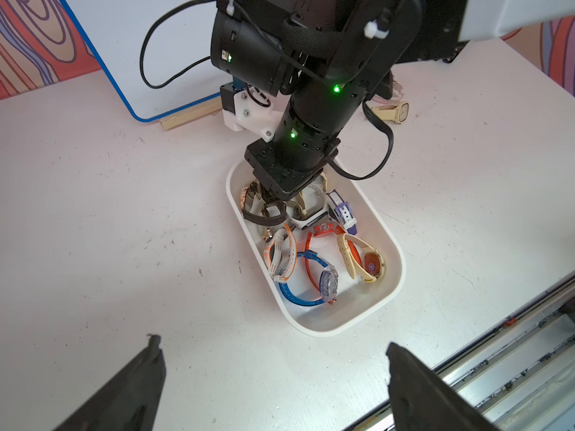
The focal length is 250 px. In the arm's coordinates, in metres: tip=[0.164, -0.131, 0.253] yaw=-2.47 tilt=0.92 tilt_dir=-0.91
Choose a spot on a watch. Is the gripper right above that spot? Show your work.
Watch: at (341, 208)
Going straight down, the gripper lands at: (269, 353)
Gap right in the image ≈ 0.095 m
Gap up in the image ≈ 0.161 m
Image right, in the arm's axes = (cos(yaw), sin(yaw)) = (cos(-2.47), sin(-2.47)) = (-0.783, -0.622)
Image up, in the arm's axes = (-sin(yaw), cos(yaw)) = (0.622, -0.783)
Move = gap right × image right + gap up × image up = 0.095 × (-0.783, -0.622) + 0.161 × (0.622, -0.783) = (0.026, -0.185) m
Target = tip + move = (0.164, -0.131) + (0.026, -0.185) = (0.190, -0.316) m
Length of the move = √(0.026² + (-0.185)²) = 0.187 m
Lined up (within 0.02 m)? 0.187 ≥ 0.02, so no
